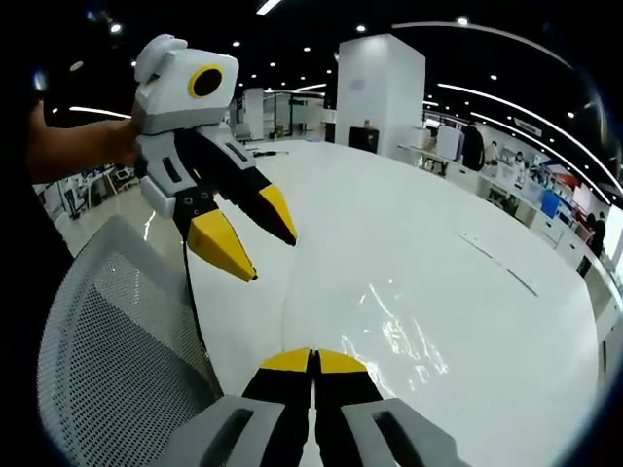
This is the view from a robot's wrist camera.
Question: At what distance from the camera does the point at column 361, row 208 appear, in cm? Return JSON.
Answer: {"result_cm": 51.8}

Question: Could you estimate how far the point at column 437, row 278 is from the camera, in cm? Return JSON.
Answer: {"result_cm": 31.2}

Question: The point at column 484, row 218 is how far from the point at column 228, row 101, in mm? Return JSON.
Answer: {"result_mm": 827}

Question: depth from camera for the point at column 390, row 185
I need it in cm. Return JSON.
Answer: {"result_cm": 70.7}

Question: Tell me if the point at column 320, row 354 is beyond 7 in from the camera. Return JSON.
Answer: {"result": false}

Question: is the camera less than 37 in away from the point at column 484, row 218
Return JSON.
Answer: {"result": true}

